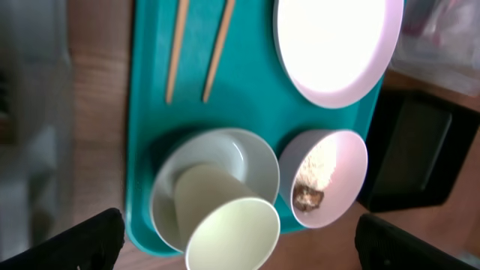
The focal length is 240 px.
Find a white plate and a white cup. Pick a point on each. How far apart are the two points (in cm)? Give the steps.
White plate: at (337, 34), depth ≈ 27.5 cm
White cup: at (227, 218), depth ≈ 16.8 cm
Gap in the image plane ≈ 20.9 cm
Depth gap = 27.5 - 16.8 = 10.7 cm
Straight-line distance = √(gap in the image plane² + depth gap²) = √(20.9² + 10.7²) = 23.5 cm
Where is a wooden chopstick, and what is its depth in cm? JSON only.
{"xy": [214, 64], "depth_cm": 21.9}
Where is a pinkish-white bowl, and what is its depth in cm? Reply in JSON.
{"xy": [347, 178], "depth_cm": 32.1}
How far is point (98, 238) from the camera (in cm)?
7.9
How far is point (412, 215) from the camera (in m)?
0.519
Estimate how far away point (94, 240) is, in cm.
7.7
